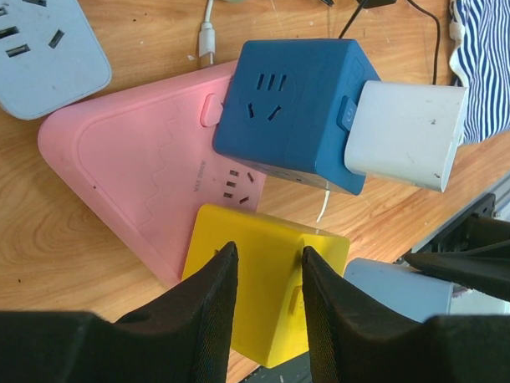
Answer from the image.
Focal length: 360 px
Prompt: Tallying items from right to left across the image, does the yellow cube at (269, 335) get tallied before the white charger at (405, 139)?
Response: No

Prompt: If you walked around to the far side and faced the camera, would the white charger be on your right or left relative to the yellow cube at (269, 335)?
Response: Left

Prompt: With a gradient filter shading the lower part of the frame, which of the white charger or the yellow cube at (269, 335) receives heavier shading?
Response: The yellow cube

